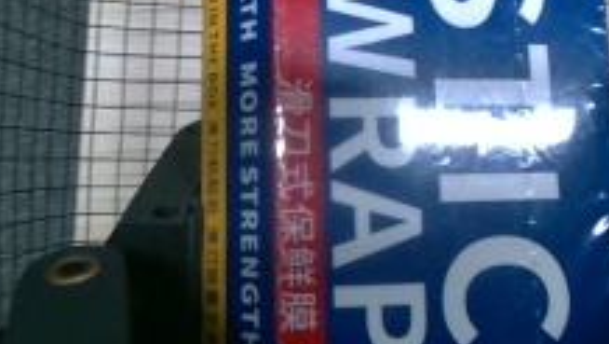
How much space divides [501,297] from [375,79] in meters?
0.028

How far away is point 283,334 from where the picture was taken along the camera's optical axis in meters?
0.066

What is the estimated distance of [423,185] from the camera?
0.068 metres

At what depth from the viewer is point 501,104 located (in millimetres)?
69

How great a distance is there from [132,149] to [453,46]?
0.927 feet

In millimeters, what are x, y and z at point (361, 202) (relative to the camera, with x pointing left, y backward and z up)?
(-6, -67, -3)

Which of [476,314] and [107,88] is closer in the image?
[476,314]

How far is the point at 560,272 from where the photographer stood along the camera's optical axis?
0.223 feet

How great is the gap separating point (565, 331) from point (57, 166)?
862 millimetres

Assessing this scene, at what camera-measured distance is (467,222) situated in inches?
2.66

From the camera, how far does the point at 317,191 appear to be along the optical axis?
67mm

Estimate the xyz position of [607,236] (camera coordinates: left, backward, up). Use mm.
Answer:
(-35, -69, -7)

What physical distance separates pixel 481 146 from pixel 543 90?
0.033ft

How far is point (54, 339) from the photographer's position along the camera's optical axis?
0.196 feet

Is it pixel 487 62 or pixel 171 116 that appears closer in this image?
pixel 487 62

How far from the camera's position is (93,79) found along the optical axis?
327 mm

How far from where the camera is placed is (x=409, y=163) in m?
0.068

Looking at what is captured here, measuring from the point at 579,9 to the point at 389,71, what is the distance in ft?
0.081

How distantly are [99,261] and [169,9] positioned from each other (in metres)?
0.280

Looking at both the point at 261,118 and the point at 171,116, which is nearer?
the point at 261,118

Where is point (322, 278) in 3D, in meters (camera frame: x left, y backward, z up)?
(-0.002, -0.066, -0.011)
